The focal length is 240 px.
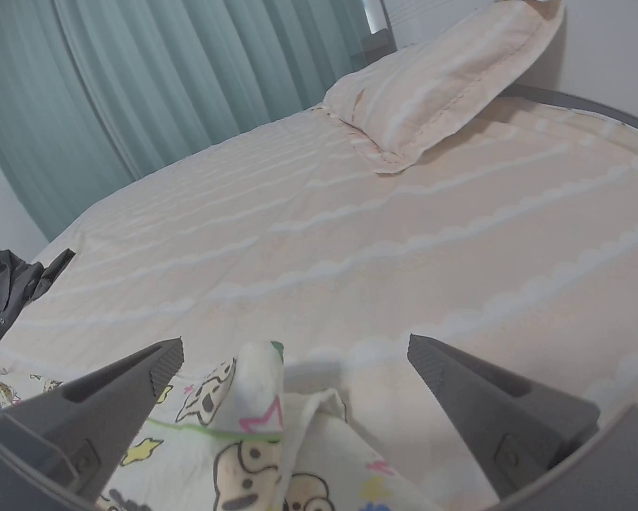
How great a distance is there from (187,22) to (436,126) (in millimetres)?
1480

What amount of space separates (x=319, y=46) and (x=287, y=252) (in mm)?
1414

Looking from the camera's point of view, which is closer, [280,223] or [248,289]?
[248,289]

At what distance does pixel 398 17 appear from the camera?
653 millimetres

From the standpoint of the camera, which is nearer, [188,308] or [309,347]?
[309,347]

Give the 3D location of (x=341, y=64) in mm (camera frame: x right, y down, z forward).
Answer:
(158, -1087, 1147)

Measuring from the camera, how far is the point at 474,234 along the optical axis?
0.598ft

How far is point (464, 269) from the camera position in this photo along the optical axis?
0.162m

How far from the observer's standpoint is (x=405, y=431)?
103 millimetres

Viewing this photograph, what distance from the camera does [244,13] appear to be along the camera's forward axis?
862 mm

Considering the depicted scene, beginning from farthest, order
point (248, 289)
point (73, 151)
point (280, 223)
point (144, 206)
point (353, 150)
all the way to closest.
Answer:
point (73, 151) > point (144, 206) > point (353, 150) > point (280, 223) > point (248, 289)

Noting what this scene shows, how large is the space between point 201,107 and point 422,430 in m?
1.583

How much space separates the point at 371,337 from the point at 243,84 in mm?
1456

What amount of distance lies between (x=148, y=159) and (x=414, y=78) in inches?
65.35

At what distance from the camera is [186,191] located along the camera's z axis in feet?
1.719

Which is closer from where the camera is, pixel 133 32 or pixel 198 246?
pixel 198 246

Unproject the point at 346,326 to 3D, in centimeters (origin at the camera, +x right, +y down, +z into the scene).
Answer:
(1.8, 4.5, 15.6)

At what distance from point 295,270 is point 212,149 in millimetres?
990

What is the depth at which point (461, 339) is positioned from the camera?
128 mm

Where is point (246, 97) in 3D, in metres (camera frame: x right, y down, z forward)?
(-0.400, -0.890, 1.162)

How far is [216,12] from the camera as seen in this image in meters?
0.832

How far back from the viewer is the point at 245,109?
1.203 meters

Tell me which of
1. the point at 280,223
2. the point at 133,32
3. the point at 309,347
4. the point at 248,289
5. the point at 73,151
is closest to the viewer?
the point at 309,347
